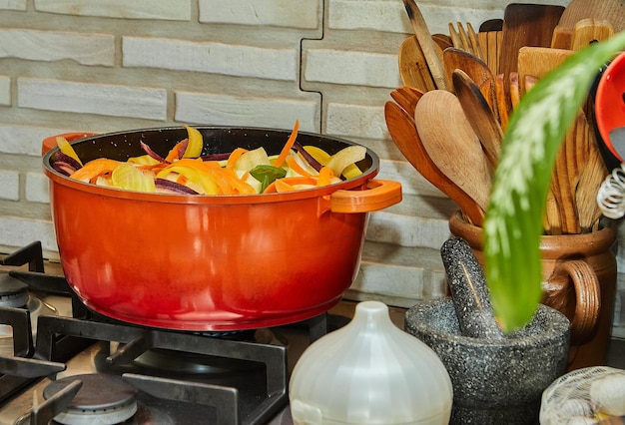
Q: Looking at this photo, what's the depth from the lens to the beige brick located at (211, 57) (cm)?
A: 140 centimetres.
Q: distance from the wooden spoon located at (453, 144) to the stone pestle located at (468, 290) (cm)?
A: 14 centimetres.
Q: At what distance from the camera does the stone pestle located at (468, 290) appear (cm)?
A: 108 centimetres.
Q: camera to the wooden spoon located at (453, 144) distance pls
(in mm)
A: 1140 millimetres.
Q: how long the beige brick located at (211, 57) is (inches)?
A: 8 inches.
